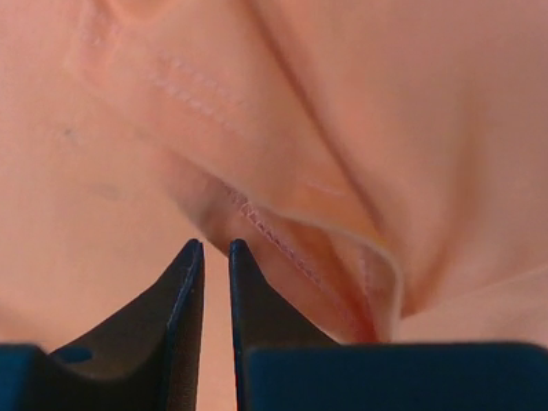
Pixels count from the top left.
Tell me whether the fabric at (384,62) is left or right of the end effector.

Looks like right.

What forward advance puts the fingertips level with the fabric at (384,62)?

The fabric at (384,62) is 0.035 m ahead.

